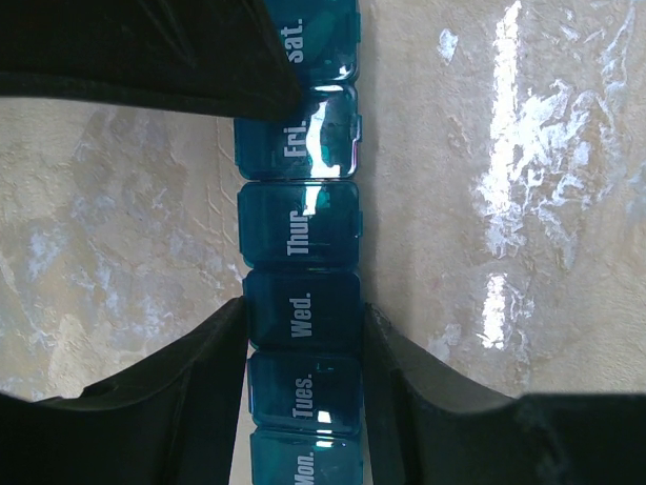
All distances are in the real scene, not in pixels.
What is the distance between the spot at (347, 68) and the spot at (587, 289), measured point to point? Tell me briefly.
Looks like 109 mm.
What's the length of the vector from the spot at (229, 35) to the spot at (625, 22)? Tell me briefly.
I get 121 mm.
Distance from the spot at (45, 330) to the spot at (158, 355)? Tell me briefly.
I'd say 124 mm.
The spot at (158, 355) is how far from the camera? Tell me briefly.
Somewhere near 94 mm.
camera to the spot at (45, 330) distance pls
Tell me briefly.
182 mm from the camera.
please estimate depth for the spot at (587, 289)
Tell me briefly.
That's 139 mm.
Note to self: check how much farther the spot at (347, 68) is from the camera than the spot at (229, 35). Tell me briefly.
My estimate is 26 mm.
camera to the spot at (625, 22) distance pls
Tell me briefly.
It's 125 mm away.
